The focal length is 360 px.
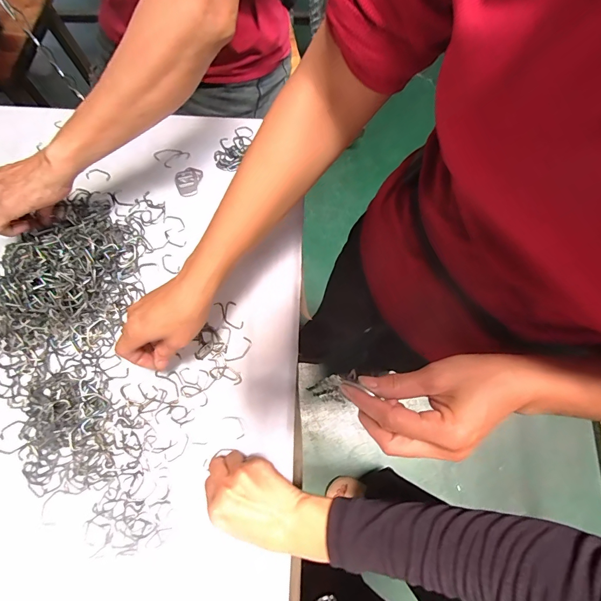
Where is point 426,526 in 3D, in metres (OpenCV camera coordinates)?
(0.097, 0.176, 0.275)

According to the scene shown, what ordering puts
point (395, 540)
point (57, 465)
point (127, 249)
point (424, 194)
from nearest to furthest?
point (395, 540), point (424, 194), point (57, 465), point (127, 249)

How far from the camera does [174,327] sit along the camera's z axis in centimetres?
33.6

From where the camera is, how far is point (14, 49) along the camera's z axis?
79.7 centimetres

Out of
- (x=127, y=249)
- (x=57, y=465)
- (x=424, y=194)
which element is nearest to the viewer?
(x=424, y=194)

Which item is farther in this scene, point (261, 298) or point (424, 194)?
point (261, 298)

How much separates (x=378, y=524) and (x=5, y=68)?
108.0cm

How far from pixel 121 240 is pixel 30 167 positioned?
0.121 m

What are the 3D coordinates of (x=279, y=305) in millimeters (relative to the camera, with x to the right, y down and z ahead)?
(-27, 6, 458)

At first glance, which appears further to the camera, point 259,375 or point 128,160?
point 128,160

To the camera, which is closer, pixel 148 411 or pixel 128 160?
pixel 148 411

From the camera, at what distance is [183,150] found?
0.520m

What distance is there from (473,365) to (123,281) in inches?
16.21

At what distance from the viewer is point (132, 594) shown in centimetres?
36.5

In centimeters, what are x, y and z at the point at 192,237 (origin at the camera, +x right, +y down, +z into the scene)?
(-14.6, -8.6, 48.1)

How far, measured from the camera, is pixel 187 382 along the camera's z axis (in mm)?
426

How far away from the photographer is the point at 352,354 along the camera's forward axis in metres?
1.139

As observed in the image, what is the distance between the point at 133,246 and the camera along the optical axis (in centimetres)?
47.1

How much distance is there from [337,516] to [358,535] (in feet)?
0.081

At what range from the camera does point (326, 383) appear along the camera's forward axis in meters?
1.169

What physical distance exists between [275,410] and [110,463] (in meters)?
0.192

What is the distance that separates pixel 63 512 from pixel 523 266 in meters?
0.498

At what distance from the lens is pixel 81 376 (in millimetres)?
424
